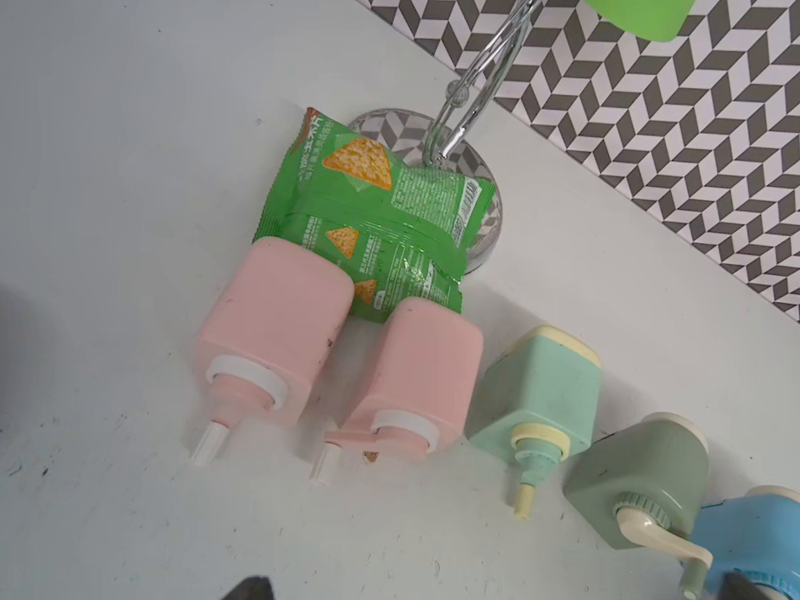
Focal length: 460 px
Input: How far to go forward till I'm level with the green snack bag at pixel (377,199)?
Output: The forward offset of the green snack bag at pixel (377,199) from the gripper's fingertips along the approach axis is 23.8 centimetres.
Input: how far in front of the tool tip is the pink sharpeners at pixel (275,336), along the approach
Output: The pink sharpeners at pixel (275,336) lies ahead of the gripper tips, along the gripper axis, by 12.8 centimetres.
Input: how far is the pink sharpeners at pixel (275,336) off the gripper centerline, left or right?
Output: The horizontal offset in the image from the tool tip to the pink sharpeners at pixel (275,336) is 9.0 centimetres left.
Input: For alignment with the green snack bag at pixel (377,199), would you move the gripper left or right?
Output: Aligning the TCP with the green snack bag at pixel (377,199) requires a shift to the left.
